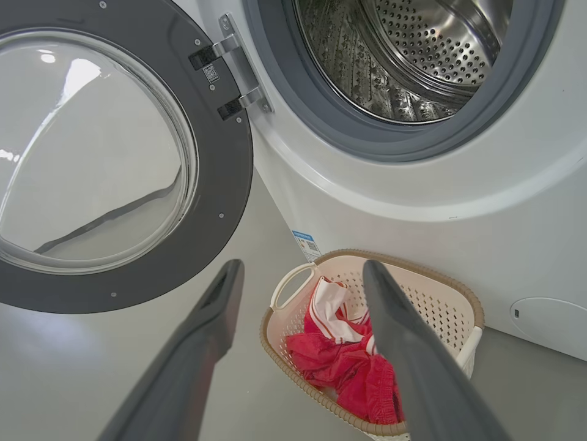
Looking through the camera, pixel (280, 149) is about 19.1 inches away.
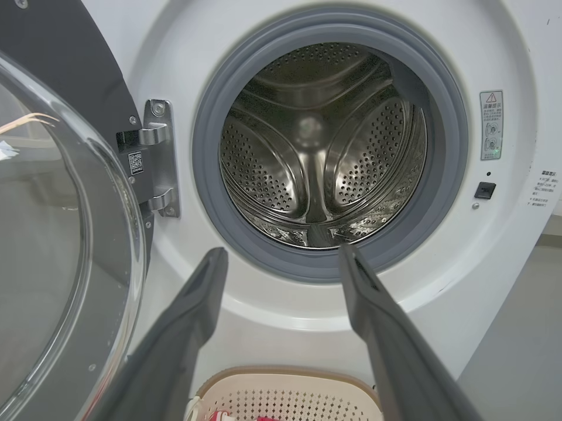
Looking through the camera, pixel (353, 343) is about 17.5 inches away.
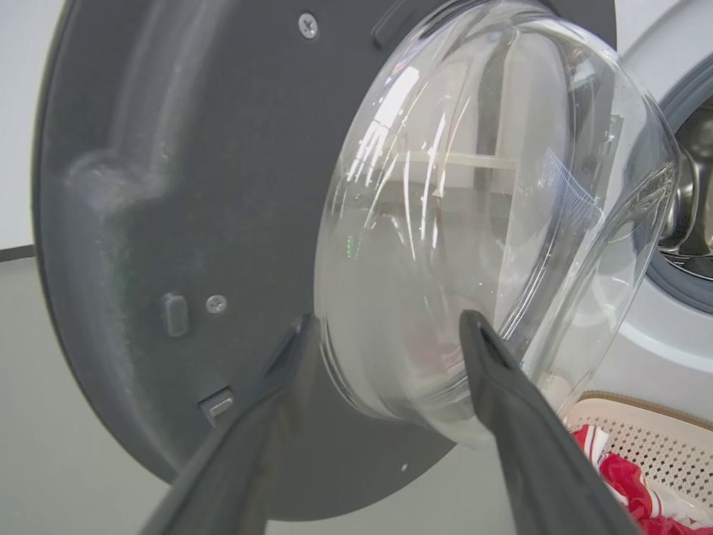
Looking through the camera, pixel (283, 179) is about 4.6 inches away.
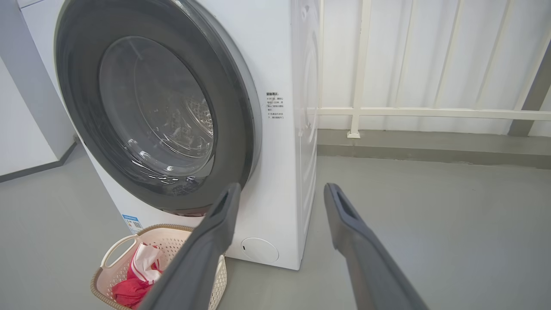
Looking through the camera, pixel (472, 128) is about 42.5 inches away.
